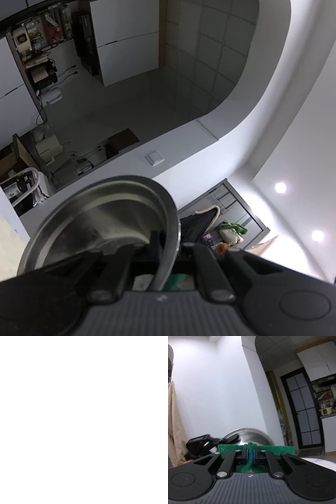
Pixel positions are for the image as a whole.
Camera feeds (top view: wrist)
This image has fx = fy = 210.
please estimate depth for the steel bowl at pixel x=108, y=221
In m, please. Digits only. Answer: 0.171
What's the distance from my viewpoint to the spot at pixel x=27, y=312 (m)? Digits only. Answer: 0.039
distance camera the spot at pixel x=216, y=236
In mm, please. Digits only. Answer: 2385
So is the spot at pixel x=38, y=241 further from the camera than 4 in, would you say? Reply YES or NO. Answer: YES.
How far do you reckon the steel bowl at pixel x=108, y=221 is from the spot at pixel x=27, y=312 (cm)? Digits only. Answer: 13.3
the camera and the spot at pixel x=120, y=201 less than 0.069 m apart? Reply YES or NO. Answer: NO.
